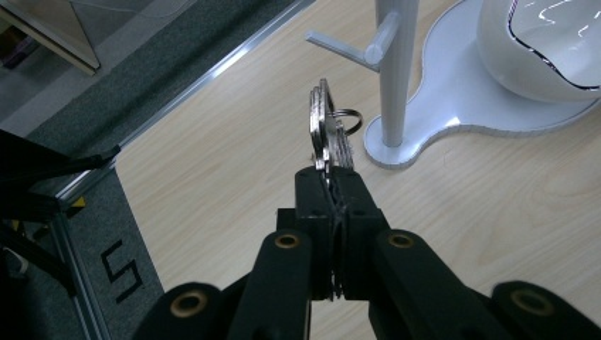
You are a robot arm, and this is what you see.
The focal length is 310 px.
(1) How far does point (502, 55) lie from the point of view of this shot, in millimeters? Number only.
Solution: 251
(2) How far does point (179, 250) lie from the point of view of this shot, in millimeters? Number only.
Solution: 354
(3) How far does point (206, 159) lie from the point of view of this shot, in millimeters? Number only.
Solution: 383
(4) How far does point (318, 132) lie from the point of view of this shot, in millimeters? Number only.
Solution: 118
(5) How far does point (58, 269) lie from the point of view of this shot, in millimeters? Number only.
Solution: 1092
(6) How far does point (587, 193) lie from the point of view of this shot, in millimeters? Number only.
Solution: 273
